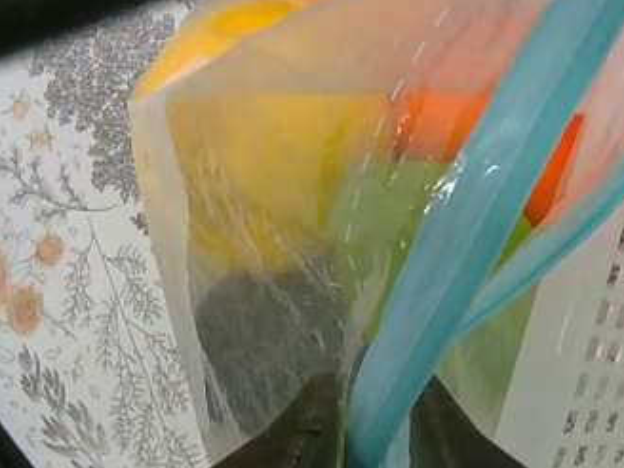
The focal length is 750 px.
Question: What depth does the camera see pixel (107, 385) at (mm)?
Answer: 405 millimetres

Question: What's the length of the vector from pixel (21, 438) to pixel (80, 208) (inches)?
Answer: 5.3 inches

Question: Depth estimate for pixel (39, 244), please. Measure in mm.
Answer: 447 millimetres

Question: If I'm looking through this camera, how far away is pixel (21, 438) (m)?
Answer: 0.433 metres

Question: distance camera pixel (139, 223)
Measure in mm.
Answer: 408 millimetres

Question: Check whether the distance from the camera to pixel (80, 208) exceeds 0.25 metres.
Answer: yes

